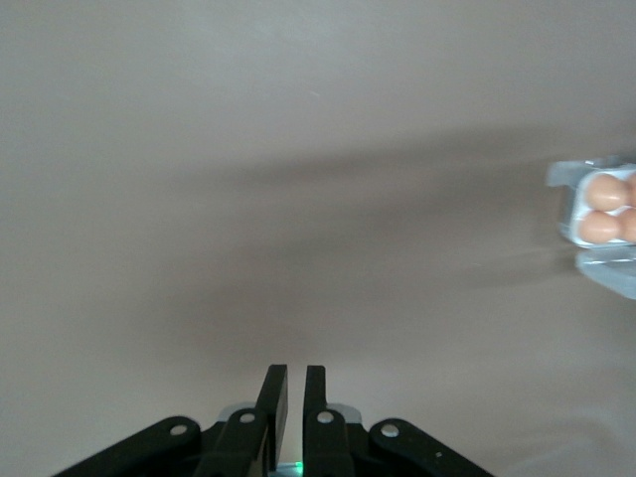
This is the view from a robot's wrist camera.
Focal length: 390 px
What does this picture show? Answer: A black two-fingered gripper is above a plain greyish surface, with a clear carton of eggs partly in view at the right edge.
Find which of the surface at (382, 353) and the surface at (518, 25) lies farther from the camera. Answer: The surface at (382, 353)
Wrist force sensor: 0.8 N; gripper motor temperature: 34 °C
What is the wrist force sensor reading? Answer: 0.8 N
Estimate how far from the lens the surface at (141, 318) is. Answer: 52.1 cm
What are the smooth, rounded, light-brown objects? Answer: They are eggs.
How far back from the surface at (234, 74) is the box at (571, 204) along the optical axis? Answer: 6.8 cm
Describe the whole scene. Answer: A plain greyish-beige surface fills most of the view, with soft dark shadows across the middle. Two black gripper fingers reach in from the bottom edge. At the right edge, a clear plastic carton holding light-brown eggs is partly cut off.
